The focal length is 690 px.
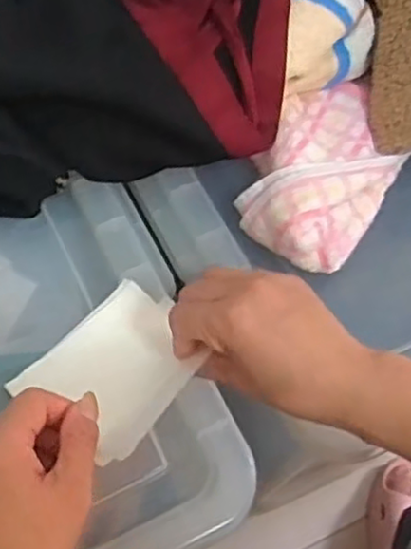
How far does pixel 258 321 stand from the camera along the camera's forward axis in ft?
1.26

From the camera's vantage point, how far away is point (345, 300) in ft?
2.89

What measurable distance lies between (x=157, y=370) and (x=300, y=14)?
0.28 m

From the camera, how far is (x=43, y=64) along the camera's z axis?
52.1 centimetres

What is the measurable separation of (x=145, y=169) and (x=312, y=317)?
0.679ft

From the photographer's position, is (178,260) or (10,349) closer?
(10,349)

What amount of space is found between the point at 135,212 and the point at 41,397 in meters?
0.23

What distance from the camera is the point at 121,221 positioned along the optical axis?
1.763 ft

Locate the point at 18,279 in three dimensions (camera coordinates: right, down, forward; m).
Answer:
(-0.143, 0.004, 0.515)

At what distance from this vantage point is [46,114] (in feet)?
1.74

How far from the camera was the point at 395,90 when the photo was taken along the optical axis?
53.5 cm

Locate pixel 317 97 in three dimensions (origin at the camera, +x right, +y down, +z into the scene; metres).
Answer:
(0.088, -0.141, 0.566)

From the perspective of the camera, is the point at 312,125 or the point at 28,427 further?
the point at 312,125

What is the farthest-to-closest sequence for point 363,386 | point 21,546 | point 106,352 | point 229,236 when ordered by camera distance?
point 229,236
point 106,352
point 363,386
point 21,546

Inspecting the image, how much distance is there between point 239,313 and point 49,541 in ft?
0.50

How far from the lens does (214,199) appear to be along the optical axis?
0.55m

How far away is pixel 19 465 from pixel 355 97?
399 mm

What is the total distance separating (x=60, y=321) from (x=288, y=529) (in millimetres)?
428

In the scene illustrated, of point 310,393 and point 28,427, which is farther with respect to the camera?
point 310,393

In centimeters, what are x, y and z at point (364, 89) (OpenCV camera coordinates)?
(12.6, -14.8, 57.4)

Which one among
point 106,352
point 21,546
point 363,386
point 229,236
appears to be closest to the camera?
point 21,546

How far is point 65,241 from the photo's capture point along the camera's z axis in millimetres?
535

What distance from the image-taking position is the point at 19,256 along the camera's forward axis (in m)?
0.52
